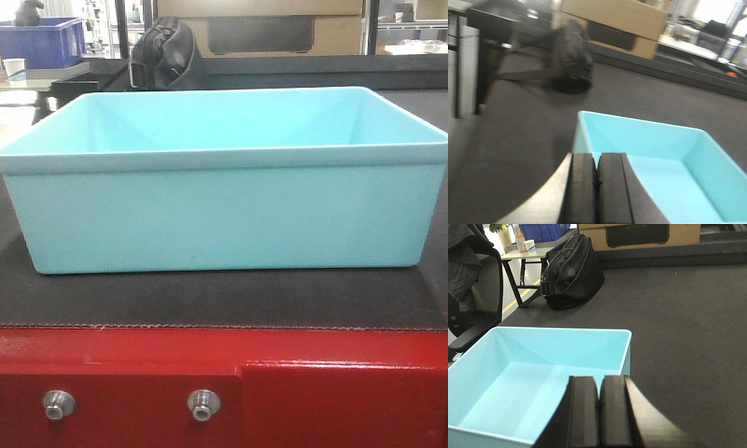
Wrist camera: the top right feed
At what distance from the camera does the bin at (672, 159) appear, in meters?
0.559 meters.
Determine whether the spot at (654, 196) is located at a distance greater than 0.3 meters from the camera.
Yes
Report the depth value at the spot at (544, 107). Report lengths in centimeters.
Looks like 60.5 centimeters.
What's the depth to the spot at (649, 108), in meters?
About 0.773 meters.
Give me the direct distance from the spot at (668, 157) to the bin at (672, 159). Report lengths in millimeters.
approx 13 millimeters
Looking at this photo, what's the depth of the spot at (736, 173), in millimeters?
It's about 453 millimeters away.
